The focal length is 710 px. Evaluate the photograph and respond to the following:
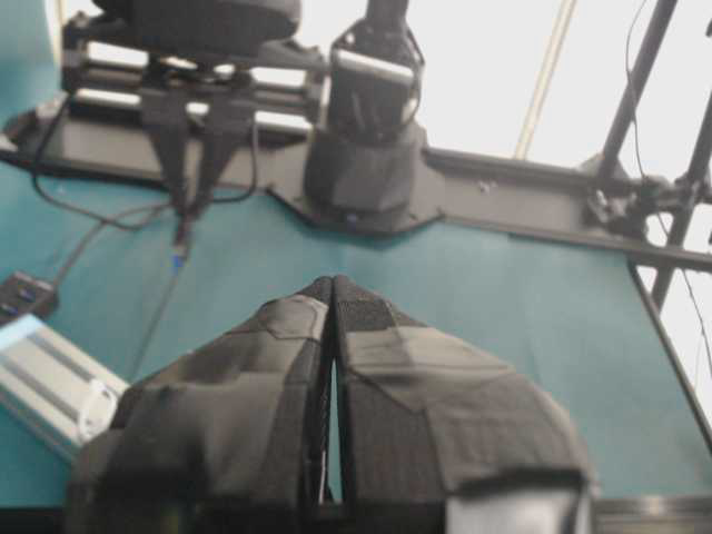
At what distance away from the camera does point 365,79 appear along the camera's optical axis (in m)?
0.712

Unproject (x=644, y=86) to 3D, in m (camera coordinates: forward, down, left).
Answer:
(0.859, -0.214, -0.367)

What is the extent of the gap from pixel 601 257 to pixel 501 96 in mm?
827

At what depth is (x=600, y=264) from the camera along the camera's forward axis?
780 millimetres

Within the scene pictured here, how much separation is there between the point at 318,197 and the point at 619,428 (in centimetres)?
38.6

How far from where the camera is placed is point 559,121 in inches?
60.86

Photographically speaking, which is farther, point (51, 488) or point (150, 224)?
point (150, 224)

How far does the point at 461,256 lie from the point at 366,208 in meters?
0.114

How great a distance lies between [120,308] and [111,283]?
3.9cm

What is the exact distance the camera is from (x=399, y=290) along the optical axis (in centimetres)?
69.1

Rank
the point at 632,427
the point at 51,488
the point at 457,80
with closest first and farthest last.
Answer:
the point at 51,488, the point at 632,427, the point at 457,80

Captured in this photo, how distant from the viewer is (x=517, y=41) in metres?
1.464

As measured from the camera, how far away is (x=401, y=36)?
0.689 metres

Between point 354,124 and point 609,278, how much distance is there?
319mm

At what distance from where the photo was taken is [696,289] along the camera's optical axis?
768 mm

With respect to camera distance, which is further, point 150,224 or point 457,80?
point 457,80

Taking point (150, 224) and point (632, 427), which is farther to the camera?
point (150, 224)

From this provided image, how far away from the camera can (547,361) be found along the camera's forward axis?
25.00 inches

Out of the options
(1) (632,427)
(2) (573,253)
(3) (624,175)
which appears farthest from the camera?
(3) (624,175)

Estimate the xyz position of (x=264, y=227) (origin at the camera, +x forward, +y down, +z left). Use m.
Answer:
(0.752, -0.037, 0.084)

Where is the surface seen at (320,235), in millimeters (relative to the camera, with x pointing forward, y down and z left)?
(753, -28, 24)

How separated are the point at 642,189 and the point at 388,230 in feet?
1.129

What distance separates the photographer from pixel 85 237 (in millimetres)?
699
